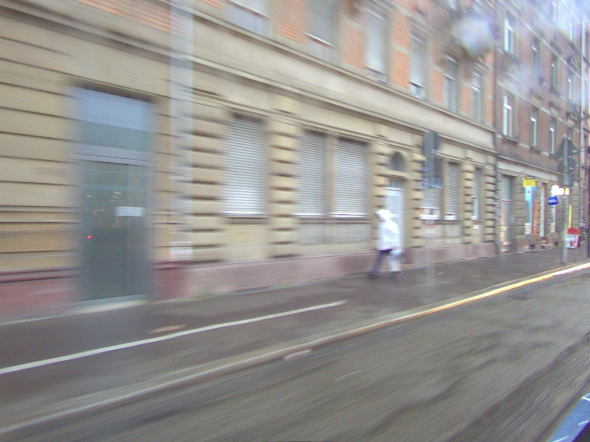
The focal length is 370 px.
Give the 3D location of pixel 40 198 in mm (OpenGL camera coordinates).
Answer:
(-3552, 307, -5168)

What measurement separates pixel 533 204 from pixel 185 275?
60.0ft

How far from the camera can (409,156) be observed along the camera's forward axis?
11036 mm

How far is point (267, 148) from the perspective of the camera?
25.4 ft

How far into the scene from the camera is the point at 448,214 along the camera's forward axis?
12755 mm

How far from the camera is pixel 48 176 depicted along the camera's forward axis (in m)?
5.21

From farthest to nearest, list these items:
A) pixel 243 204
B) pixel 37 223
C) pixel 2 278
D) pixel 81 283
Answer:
pixel 243 204, pixel 81 283, pixel 37 223, pixel 2 278

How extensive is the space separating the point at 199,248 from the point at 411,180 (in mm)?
7075

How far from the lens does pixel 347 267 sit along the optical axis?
905cm

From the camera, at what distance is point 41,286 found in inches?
202

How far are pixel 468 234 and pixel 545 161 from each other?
886 centimetres

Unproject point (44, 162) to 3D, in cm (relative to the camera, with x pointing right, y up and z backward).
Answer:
(-354, 80, -521)

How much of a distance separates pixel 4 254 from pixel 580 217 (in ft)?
92.2

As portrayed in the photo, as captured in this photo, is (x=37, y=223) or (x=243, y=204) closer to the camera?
(x=37, y=223)

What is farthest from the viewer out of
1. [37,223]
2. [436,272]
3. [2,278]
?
[436,272]

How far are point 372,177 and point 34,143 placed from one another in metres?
7.47

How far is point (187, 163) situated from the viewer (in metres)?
6.49

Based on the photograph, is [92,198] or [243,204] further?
[243,204]

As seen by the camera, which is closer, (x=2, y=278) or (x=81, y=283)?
(x=2, y=278)

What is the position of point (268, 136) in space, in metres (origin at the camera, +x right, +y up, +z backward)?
(-0.56, 1.73, -7.73)

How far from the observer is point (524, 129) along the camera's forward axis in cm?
1648

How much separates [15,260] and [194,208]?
2611 mm

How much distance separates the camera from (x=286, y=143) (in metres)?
7.82
